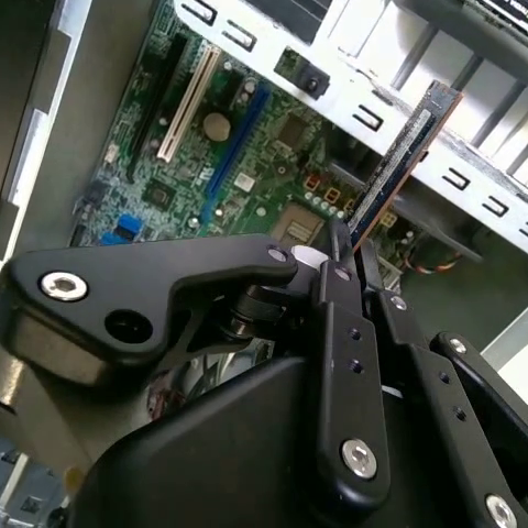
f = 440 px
**Can u tell how long the ram is
Use metres. Answer in JSON.**
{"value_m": 0.054}

**please estimate depth for the ram
Use metres. Answer in JSON.**
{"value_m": 0.136}

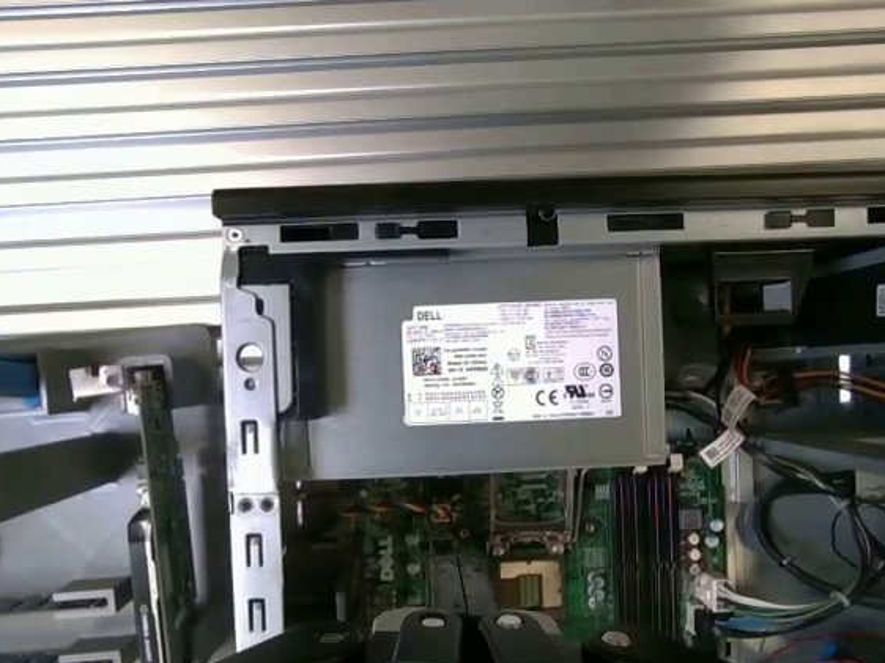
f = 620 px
**Can u tell how long the power supply is
Use metres. Answer in JSON.**
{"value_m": 0.123}

**please estimate depth for the power supply
Use metres. Answer in JSON.**
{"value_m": 0.223}

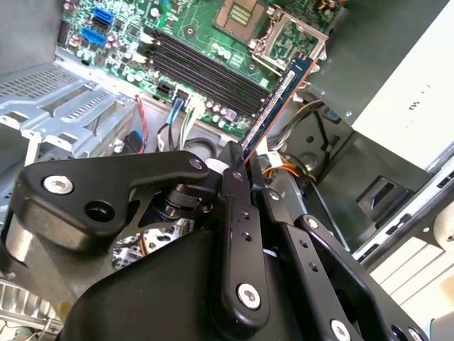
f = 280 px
**please estimate depth for the ram
Use metres. Answer in JSON.**
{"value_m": 0.133}

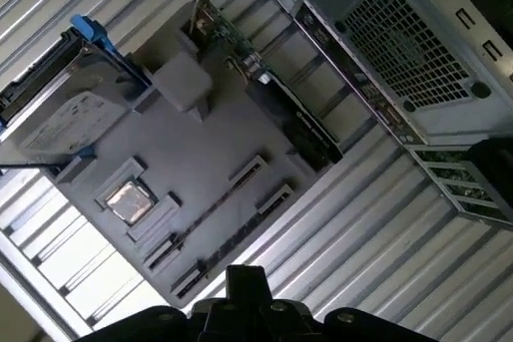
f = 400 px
**please estimate depth for the flat grey plastic fixture tray
Use metres. Answer in JSON.**
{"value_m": 0.369}

